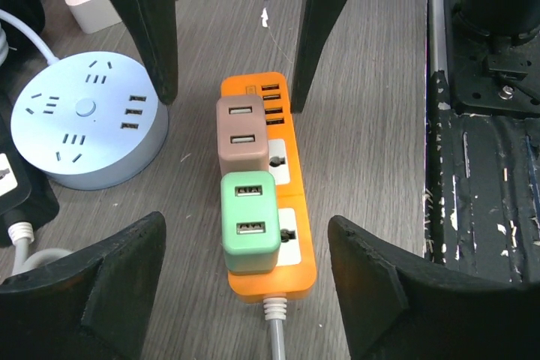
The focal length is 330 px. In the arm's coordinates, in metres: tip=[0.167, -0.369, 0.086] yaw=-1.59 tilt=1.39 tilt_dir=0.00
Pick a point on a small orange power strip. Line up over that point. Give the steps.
Small orange power strip: at (290, 280)
Where the gripper would land: (246, 221)
Gap right in the picture ≈ 0.019 m
Gap up in the picture ≈ -0.019 m
Picture right, in the arm's axes = (cos(yaw), sin(yaw)) = (cos(-1.59), sin(-1.59)) = (-0.019, -1.000)
Picture up, in the arm's axes = (-sin(yaw), cos(yaw)) = (1.000, -0.019)
Move = gap right × picture right + gap up × picture up = 0.019 × (-0.019, -1.000) + (-0.019) × (1.000, -0.019) = (-0.019, -0.019) m
Goal = tip + move = (0.167, -0.369) + (-0.019, -0.019) = (0.148, -0.388) m
Distance to move = √((-0.019)² + (-0.019)²) = 0.027 m
Lined up already (within 0.02 m)? 0.027 ≥ 0.02, so no
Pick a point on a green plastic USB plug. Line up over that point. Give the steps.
Green plastic USB plug: at (250, 230)
Where the gripper would land: (246, 221)
Gap right in the picture ≈ 0.002 m
Gap up in the picture ≈ -0.007 m
Picture right, in the arm's axes = (cos(yaw), sin(yaw)) = (cos(-1.59), sin(-1.59)) = (-0.019, -1.000)
Picture up, in the arm's axes = (-sin(yaw), cos(yaw)) = (1.000, -0.019)
Move = gap right × picture right + gap up × picture up = 0.002 × (-0.019, -1.000) + (-0.007) × (1.000, -0.019) = (-0.007, -0.002) m
Goal = tip + move = (0.167, -0.369) + (-0.007, -0.002) = (0.160, -0.371) m
Distance to move = √((-0.007)² + (-0.002)²) = 0.007 m
Lined up already (within 0.02 m)? 0.007 < 0.02, so yes
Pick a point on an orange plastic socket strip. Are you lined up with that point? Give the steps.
Orange plastic socket strip: at (266, 84)
Where the gripper would land: (246, 221)
Gap right in the picture ≈ 0.011 m
Gap up in the picture ≈ 0.120 m
Picture right, in the arm's axes = (cos(yaw), sin(yaw)) = (cos(-1.59), sin(-1.59)) = (-0.019, -1.000)
Picture up, in the arm's axes = (-sin(yaw), cos(yaw)) = (1.000, -0.019)
Move = gap right × picture right + gap up × picture up = 0.011 × (-0.019, -1.000) + 0.120 × (1.000, -0.019) = (0.120, -0.013) m
Goal = tip + move = (0.167, -0.369) + (0.120, -0.013) = (0.287, -0.382) m
Distance to move = √(0.120² + (-0.013)²) = 0.121 m
Lined up (within 0.02 m)? 0.121 ≥ 0.02, so no
